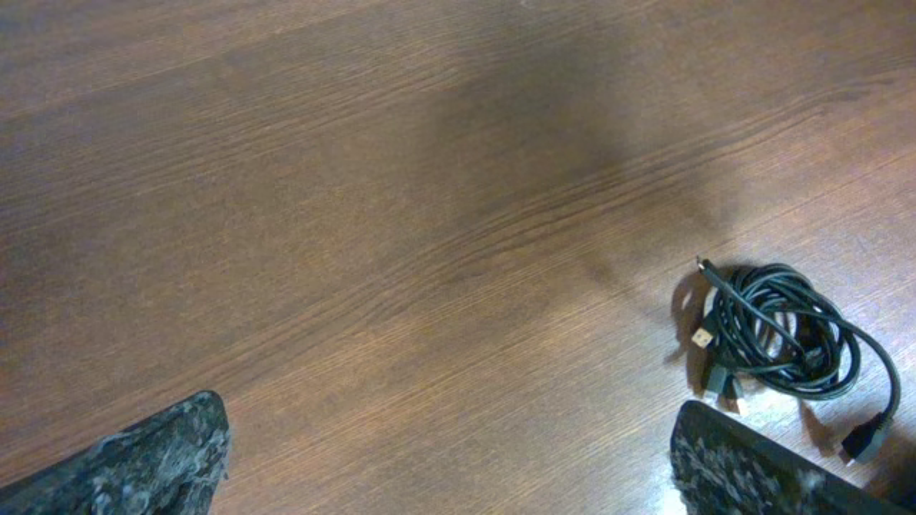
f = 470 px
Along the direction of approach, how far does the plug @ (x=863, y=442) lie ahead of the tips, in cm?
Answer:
19.8
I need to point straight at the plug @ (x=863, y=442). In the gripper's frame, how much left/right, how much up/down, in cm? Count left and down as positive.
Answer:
-32.7, 22.5
